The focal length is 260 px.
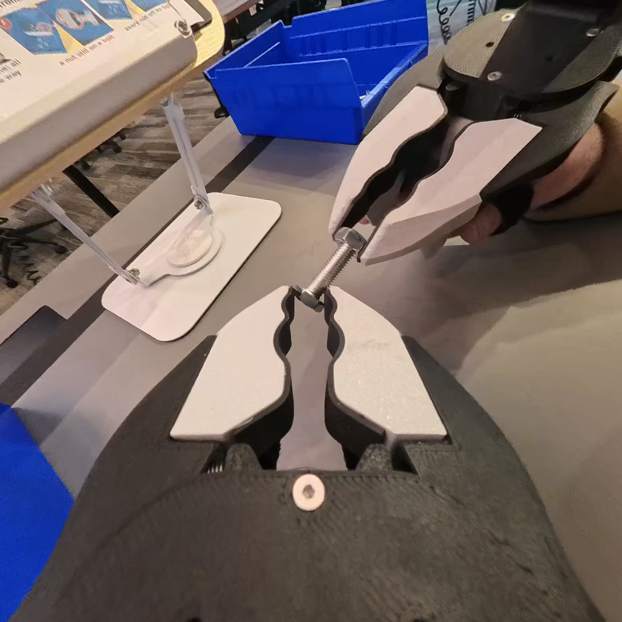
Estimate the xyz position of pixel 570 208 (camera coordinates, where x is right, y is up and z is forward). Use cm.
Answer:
(20.8, 8.2, 20.9)

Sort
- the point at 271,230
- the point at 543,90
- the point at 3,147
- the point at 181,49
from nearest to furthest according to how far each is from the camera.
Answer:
1. the point at 543,90
2. the point at 3,147
3. the point at 181,49
4. the point at 271,230

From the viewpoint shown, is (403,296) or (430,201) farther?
(403,296)

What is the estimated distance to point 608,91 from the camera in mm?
110

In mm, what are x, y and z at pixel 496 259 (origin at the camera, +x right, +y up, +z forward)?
(164, 45, 231)

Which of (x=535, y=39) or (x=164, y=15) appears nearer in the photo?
(x=535, y=39)

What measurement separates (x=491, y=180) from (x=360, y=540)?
135 mm

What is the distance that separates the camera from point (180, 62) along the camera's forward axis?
22.1 cm

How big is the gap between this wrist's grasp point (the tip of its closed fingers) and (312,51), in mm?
598

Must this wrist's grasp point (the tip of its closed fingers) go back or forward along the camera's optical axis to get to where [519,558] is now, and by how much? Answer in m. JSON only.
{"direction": "back", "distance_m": 0.101}

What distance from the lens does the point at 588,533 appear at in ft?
0.438

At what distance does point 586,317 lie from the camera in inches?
7.40

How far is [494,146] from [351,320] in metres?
0.102

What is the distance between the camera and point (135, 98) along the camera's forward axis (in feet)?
0.675

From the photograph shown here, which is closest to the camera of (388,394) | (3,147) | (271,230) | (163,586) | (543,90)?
(163,586)

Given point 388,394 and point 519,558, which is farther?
point 388,394

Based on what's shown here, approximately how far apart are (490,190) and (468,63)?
2.98 inches

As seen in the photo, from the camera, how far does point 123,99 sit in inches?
7.77

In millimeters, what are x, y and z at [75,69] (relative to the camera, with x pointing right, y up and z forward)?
(-169, 174, 188)

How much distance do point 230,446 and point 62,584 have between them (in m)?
0.031

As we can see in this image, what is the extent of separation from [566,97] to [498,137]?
0.032m

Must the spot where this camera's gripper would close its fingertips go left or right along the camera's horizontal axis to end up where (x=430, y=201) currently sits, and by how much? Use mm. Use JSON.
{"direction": "right", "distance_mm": 53}

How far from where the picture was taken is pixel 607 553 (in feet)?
0.422

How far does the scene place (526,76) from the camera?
119 millimetres

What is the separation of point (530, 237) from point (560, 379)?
0.431 feet

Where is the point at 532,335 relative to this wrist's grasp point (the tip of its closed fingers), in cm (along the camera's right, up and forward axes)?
(16.1, -2.8, 4.7)

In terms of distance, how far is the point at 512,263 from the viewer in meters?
0.224
